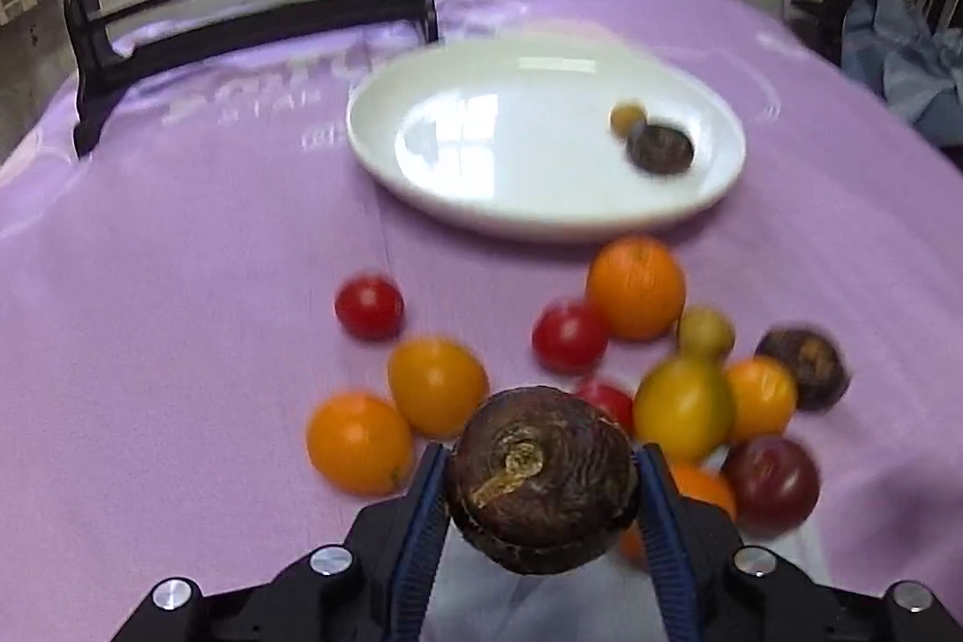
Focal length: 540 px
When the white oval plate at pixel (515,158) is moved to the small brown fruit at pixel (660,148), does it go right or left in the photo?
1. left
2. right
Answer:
2
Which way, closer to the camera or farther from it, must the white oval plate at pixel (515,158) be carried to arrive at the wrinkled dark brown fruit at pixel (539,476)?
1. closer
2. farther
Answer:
1
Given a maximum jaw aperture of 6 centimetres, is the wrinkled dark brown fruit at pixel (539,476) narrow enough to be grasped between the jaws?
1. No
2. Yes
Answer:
2
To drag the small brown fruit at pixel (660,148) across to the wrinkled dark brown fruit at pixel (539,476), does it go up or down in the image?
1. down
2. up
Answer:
1
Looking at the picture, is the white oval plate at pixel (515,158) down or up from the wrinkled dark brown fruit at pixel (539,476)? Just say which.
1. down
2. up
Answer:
2
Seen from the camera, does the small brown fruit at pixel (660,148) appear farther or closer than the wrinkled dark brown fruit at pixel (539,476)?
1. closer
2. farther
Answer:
2
